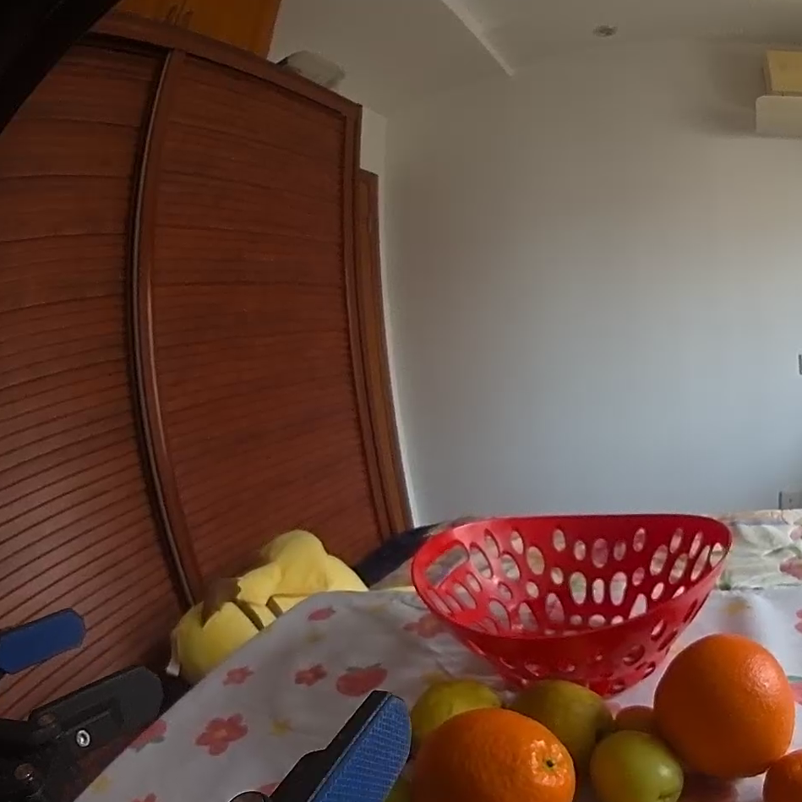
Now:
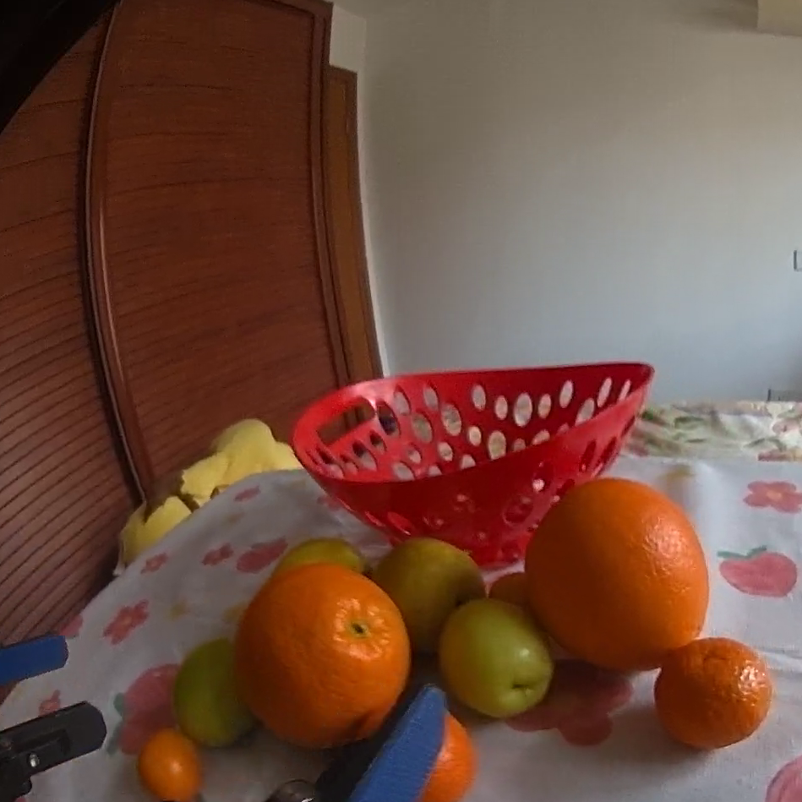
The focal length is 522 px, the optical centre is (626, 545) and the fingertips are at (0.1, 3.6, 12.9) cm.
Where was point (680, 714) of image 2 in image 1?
out of view
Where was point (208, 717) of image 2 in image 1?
out of view
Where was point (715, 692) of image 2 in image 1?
out of view
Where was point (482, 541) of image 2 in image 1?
[599, 678]
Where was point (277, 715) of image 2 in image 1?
out of view
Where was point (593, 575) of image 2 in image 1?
[719, 713]
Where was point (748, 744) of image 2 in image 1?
out of view
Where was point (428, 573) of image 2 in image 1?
[574, 713]
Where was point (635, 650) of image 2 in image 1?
[750, 764]
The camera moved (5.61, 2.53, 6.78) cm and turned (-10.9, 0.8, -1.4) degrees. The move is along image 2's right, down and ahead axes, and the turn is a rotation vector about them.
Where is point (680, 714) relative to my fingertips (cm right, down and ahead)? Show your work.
Same point in image 1: out of view, so can't triangulate
Depth by eye ~ 18.8 cm
Right of the camera ~ 2.0 cm
Down from the camera ~ 6.3 cm
From the fingertips = (right, down, depth) - fingertips = (2.0, 6.3, 18.8) - (0.1, 3.6, 12.9) = (1.9, 2.7, 5.9) cm
Would the fingertips close on that exact spot? no
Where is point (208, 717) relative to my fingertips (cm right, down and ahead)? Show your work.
Same point in image 1: out of view, so can't triangulate
Depth by eye ~ 17.0 cm
Right of the camera ~ -19.0 cm
Down from the camera ~ 7.8 cm
From the fingertips = (right, down, depth) - fingertips = (-19.0, 7.8, 17.0) - (0.1, 3.6, 12.9) = (-19.1, 4.2, 4.1) cm
Would the fingertips close on that exact spot? no
